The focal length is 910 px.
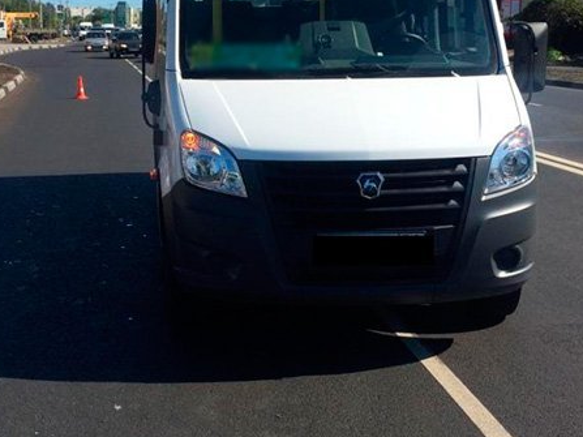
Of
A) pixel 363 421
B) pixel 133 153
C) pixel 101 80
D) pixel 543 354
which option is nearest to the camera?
pixel 363 421

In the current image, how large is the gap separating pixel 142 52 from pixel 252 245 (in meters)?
3.18

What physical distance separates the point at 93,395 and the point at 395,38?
261cm

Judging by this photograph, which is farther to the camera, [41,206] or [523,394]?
[41,206]

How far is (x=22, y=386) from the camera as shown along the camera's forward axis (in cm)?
428

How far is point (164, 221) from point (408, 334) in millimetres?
1447

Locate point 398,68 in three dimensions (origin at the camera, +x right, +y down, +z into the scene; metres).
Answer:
(0.58, -0.82, 5.01)

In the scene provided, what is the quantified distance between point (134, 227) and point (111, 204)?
1049 mm

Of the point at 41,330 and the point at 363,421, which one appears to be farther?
the point at 41,330

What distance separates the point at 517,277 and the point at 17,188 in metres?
6.02

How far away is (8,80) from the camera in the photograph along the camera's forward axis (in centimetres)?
2554

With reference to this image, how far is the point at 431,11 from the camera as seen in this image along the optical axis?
5.38m

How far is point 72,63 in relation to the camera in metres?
40.4

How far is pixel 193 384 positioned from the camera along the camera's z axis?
171 inches

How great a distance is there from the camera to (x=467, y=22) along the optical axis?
17.5 ft

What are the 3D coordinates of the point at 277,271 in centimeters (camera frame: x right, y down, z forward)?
(-7, 24, 422)

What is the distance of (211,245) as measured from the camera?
4244mm

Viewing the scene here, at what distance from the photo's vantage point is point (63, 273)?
6.09 metres

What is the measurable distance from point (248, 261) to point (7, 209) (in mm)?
4565

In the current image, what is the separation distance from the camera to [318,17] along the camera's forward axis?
5304mm

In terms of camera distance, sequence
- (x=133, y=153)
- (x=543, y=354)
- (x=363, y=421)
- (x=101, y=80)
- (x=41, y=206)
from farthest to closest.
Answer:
(x=101, y=80) → (x=133, y=153) → (x=41, y=206) → (x=543, y=354) → (x=363, y=421)

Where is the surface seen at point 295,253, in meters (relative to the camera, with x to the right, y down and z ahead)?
(0.02, 0.16, 4.20)

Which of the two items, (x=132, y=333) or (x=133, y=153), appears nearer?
(x=132, y=333)
